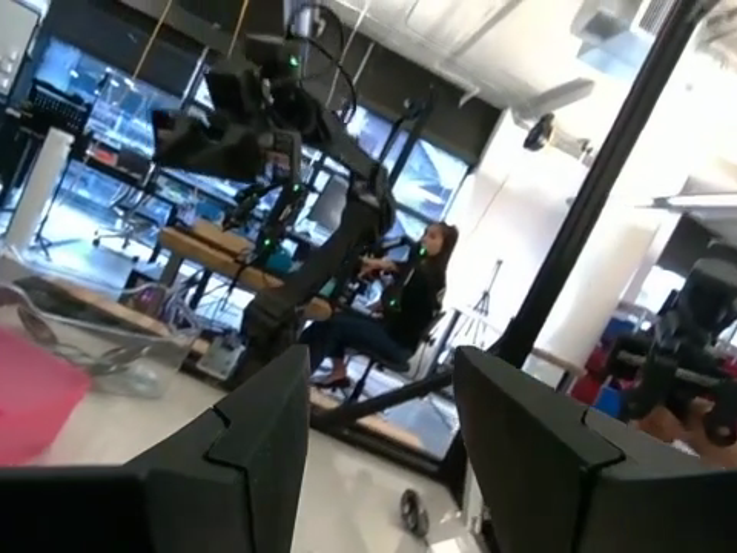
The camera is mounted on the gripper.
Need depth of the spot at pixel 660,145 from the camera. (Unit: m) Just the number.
3.952

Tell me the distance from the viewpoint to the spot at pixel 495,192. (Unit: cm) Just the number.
487.1

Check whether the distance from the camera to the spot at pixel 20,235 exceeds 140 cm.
yes

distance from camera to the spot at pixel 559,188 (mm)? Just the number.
4869

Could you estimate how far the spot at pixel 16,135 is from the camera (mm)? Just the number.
3463

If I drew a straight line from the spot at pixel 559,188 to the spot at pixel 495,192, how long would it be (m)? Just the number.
0.609

